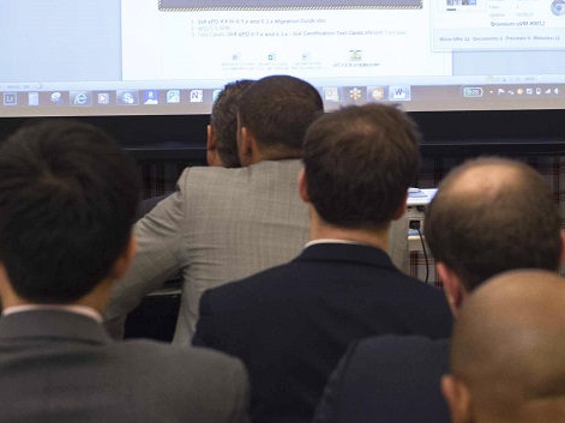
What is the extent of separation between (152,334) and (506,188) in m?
1.92

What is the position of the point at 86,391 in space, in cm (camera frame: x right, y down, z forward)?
(-20, 18, 141)

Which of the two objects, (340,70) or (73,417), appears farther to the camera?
(340,70)

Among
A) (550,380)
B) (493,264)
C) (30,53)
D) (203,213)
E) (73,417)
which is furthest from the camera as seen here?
(30,53)

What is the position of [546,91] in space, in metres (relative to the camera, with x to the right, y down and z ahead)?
(0.97, -0.44, 4.93)

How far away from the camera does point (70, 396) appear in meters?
1.40

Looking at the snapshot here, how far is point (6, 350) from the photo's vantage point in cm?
144

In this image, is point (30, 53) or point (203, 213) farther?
point (30, 53)

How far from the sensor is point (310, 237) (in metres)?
2.64

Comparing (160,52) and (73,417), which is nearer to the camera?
(73,417)

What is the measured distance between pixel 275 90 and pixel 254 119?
0.24ft

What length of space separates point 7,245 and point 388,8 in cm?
352

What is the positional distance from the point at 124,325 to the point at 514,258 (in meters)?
1.93

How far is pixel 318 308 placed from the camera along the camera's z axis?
193 cm

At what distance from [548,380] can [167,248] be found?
1656mm

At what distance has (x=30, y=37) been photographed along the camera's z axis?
4845 mm

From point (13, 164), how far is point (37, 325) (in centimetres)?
19

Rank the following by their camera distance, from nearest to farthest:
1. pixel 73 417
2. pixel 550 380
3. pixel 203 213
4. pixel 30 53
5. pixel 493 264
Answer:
1. pixel 550 380
2. pixel 73 417
3. pixel 493 264
4. pixel 203 213
5. pixel 30 53

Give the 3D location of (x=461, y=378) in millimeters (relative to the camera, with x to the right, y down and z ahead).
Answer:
(153, 143, 1159)

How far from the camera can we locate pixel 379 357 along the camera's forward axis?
1557 millimetres

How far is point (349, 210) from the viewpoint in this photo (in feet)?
6.70

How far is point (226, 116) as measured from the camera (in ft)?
10.3

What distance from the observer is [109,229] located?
1.52m
